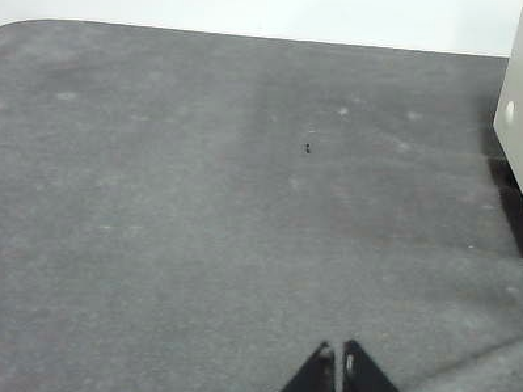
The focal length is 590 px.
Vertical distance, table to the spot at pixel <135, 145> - 0 centimeters
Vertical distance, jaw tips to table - 12 centimeters
